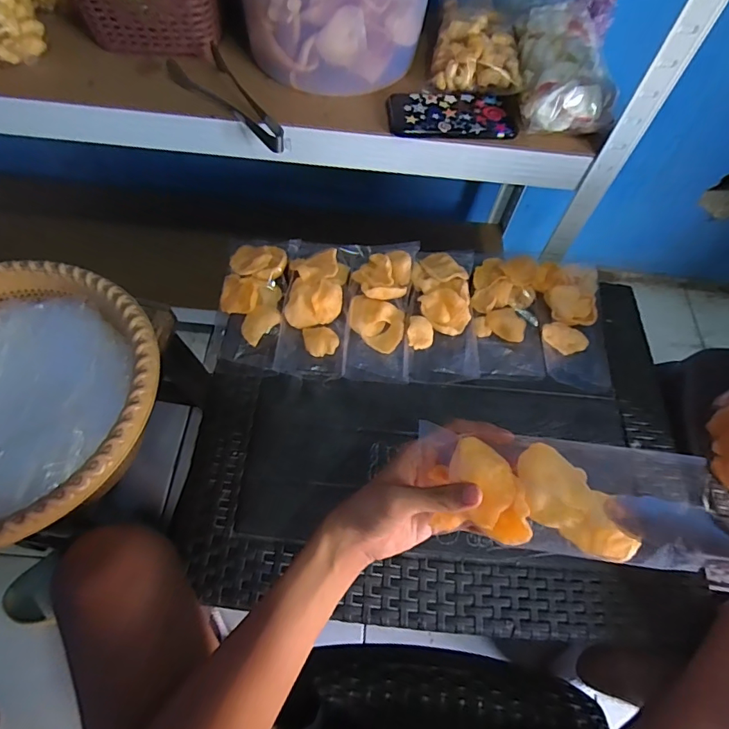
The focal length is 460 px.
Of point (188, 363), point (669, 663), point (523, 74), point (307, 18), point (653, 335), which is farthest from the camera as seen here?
point (653, 335)

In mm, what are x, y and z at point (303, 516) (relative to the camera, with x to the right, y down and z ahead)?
(-64, 160, 488)

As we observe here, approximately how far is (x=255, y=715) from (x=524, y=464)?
268 mm

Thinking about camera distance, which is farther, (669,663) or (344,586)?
(669,663)

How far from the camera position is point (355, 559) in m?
0.380

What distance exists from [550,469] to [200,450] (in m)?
0.357

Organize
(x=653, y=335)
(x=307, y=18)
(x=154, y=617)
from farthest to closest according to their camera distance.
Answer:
(x=653, y=335)
(x=307, y=18)
(x=154, y=617)

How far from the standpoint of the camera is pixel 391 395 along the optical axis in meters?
0.545

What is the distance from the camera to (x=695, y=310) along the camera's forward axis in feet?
3.806

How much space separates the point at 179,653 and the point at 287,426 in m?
0.234

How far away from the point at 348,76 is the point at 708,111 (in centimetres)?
68.9

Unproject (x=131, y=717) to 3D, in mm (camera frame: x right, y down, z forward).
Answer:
(-169, 256, 337)

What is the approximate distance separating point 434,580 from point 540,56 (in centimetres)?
59.1

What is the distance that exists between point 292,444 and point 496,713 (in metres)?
0.371

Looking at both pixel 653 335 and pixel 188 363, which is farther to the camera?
pixel 653 335

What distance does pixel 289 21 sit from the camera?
49.0 cm

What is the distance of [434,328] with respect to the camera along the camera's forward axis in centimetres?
57.3

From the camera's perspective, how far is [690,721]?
0.403 metres

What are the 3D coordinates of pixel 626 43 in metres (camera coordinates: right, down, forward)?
(0.429, -0.526, 0.761)

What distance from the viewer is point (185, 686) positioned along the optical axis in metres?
0.345

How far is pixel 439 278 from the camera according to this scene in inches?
23.56

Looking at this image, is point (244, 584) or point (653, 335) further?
point (653, 335)

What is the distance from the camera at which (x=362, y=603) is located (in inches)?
17.41
